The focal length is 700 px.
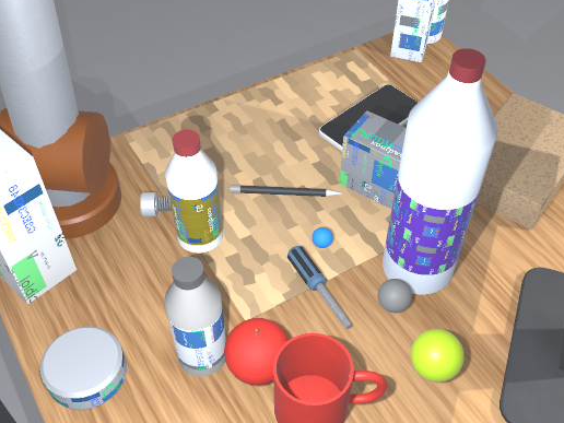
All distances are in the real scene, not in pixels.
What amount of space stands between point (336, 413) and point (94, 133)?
43.2 cm

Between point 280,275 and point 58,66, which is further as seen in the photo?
point 280,275

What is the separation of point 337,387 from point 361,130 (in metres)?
0.33

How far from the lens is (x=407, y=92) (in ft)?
3.54

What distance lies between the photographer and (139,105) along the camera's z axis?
6.834 ft

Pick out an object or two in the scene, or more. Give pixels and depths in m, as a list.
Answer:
- screwdriver (315,279): 0.820 m
- bottle (196,318): 0.679 m
- ball (437,355): 0.721 m
- box (530,159): 0.915 m

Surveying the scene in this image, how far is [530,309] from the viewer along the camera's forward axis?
2.648ft

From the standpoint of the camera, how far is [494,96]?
107.3 centimetres

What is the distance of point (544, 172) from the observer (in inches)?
35.40

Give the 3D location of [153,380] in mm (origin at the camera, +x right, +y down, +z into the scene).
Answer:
(-140, 185, 762)

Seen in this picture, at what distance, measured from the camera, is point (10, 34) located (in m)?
0.72

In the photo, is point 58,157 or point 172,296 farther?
point 58,157

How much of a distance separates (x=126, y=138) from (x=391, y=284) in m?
0.45

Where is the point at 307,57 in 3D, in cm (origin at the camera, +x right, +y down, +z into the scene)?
(8.2, -48.9, 223.5)

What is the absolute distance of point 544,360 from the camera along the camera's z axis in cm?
76.4

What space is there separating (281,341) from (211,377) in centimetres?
9.6

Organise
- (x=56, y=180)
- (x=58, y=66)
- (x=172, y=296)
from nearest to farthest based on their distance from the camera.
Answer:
1. (x=172, y=296)
2. (x=58, y=66)
3. (x=56, y=180)

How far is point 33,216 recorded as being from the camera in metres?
0.76
